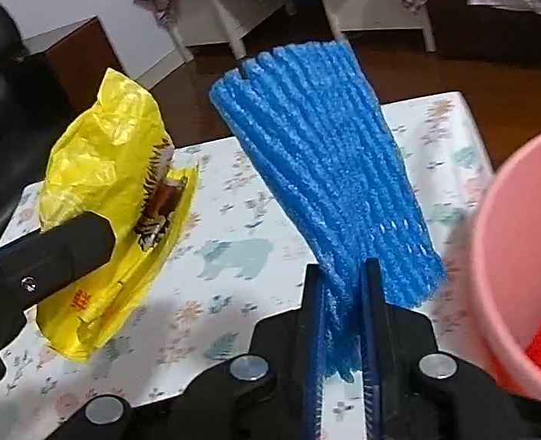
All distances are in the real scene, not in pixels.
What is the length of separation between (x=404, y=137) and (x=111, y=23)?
1899 mm

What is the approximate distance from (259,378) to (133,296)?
9.9 centimetres

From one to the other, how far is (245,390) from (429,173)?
283 mm

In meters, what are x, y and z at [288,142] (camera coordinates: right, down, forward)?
(0.004, -0.019, 0.114)

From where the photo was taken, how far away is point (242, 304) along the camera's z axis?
0.319 metres

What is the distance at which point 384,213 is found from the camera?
0.121 metres

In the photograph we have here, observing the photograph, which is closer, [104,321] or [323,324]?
[323,324]

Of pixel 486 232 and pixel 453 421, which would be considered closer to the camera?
pixel 453 421

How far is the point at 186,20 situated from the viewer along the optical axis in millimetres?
2001

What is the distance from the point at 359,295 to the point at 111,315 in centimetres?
9.4

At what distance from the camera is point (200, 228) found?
39.5 centimetres

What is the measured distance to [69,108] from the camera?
1.130 metres

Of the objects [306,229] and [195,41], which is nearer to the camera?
[306,229]

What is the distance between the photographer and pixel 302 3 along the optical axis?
2.100 m

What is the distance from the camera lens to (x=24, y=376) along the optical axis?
1.123 feet

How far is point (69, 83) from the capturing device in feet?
3.548

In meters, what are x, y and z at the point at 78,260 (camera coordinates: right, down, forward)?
(-0.064, 0.015, 0.148)

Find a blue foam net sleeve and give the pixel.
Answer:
[330, 179]
